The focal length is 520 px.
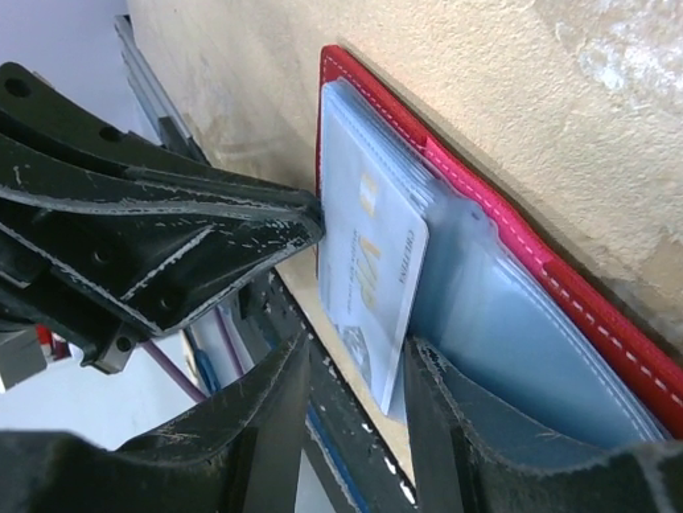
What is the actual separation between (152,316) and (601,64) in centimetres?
16.9

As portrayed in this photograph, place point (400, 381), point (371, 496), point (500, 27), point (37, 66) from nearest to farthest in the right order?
point (500, 27)
point (400, 381)
point (371, 496)
point (37, 66)

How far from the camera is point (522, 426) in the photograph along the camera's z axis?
0.08 metres

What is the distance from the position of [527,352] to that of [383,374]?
65mm

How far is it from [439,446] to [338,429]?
0.621ft

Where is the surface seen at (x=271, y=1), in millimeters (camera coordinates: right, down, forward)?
(-26, -94, 197)

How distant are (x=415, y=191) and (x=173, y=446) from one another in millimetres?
76

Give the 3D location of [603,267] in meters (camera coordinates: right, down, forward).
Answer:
(0.048, 0.002, 0.094)

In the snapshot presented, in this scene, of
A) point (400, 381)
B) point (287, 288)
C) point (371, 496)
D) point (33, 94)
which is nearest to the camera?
point (400, 381)

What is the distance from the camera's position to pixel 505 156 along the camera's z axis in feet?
0.36

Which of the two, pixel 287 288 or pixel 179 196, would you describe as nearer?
pixel 179 196

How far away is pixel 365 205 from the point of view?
14.3 cm

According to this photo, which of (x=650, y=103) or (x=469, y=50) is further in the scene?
(x=469, y=50)

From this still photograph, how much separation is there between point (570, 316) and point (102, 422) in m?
2.90

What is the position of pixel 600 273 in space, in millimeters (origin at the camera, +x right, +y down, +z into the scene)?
(48, 3, 94)

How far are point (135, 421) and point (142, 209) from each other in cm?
276.1

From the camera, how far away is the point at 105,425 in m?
2.58

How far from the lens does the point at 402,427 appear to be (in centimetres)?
19.8

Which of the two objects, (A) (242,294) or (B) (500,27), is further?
(A) (242,294)

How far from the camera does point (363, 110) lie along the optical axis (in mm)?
142

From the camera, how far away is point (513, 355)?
0.361 feet

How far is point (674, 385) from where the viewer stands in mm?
81

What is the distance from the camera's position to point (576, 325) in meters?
0.10
